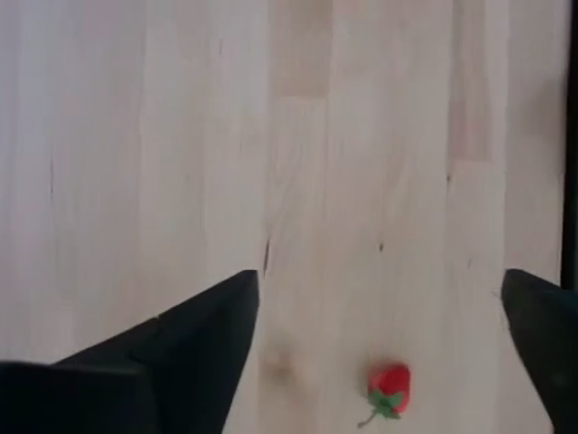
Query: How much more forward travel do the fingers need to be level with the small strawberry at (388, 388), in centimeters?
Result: Close to 12.4 centimeters.
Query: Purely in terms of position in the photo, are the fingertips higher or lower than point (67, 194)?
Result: In the photo, the fingertips appear lower than point (67, 194).
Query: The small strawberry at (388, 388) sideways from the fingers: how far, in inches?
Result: Just about 1.1 inches right.
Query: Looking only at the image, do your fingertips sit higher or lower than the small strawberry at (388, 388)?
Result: The fingertips are higher in the image.
